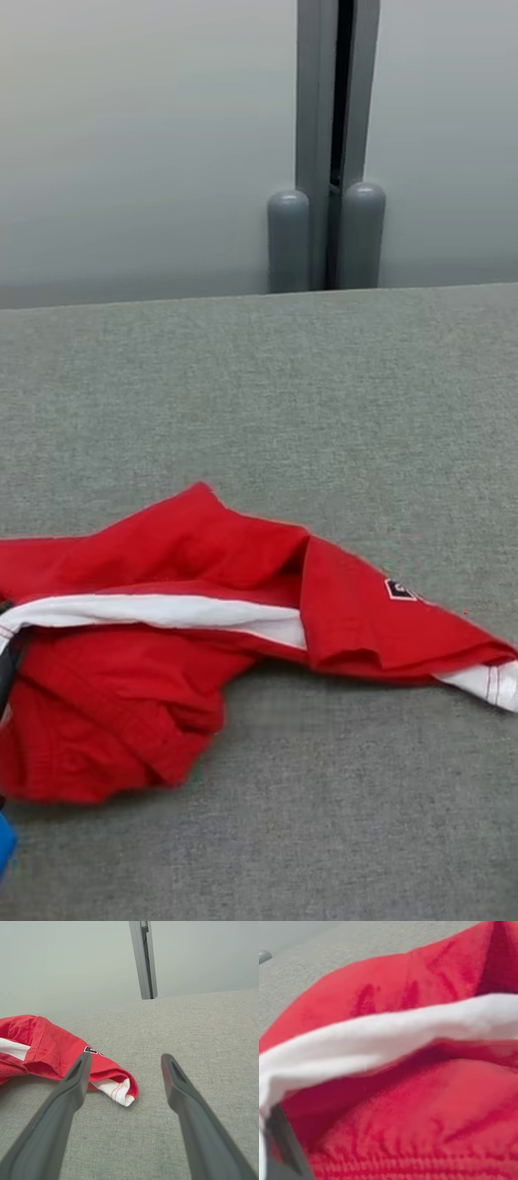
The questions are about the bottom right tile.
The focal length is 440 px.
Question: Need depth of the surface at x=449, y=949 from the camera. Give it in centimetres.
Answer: 20.2 centimetres

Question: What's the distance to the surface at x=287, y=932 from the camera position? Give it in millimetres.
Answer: 717 millimetres

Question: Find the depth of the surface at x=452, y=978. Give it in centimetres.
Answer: 19.7 centimetres

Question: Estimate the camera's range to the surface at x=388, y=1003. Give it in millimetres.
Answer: 184 millimetres

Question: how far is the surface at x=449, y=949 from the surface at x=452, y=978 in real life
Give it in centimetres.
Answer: 1.4 centimetres

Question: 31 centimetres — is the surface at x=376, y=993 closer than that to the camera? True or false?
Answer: true

